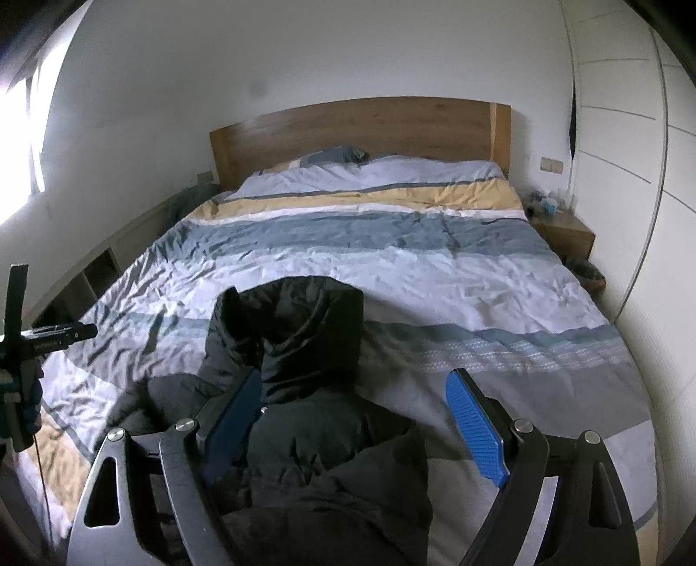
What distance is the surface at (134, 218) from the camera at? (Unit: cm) 131.3 centimeters
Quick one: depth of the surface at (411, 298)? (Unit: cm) 57.9 centimeters
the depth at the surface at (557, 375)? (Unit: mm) 363 millimeters
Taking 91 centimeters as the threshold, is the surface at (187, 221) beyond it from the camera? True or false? true
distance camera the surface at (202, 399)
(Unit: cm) 35.6 centimeters
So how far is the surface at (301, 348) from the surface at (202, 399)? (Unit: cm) 18.7 centimeters
